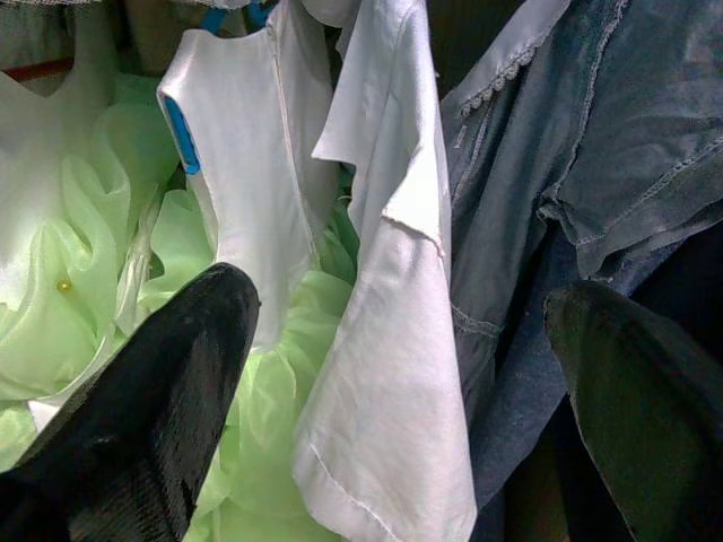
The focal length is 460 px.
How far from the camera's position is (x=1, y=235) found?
0.229 metres

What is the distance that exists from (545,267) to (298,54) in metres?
0.227

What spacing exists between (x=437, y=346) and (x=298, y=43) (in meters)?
0.249

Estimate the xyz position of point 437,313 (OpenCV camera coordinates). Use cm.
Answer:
(3.2, 1.8, 19.2)

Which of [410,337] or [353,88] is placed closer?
[410,337]

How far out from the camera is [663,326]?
0.074m

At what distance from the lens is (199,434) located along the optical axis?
7.3 centimetres

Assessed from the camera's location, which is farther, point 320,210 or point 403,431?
point 320,210

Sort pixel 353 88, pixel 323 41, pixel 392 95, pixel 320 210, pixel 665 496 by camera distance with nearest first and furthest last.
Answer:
pixel 665 496
pixel 392 95
pixel 353 88
pixel 323 41
pixel 320 210

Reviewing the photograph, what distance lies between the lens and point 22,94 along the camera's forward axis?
0.255 m

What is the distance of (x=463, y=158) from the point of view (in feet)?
1.151

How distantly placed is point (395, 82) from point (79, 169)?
198 mm

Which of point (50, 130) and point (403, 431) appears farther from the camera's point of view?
point (50, 130)

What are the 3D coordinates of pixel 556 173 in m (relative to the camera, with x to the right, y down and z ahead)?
(0.119, -0.059, 0.278)

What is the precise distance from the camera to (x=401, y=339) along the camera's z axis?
0.197 meters

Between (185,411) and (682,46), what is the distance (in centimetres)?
24.9

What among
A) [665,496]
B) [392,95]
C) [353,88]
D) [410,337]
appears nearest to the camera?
[665,496]

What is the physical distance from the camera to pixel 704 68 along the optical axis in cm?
19.4

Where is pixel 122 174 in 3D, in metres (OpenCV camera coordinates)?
(-0.159, -0.063, 0.302)

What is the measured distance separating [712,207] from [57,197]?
323 mm

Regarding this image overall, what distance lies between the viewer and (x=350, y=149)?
32.7cm

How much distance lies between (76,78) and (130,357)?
30.9cm

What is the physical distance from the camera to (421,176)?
0.191 meters
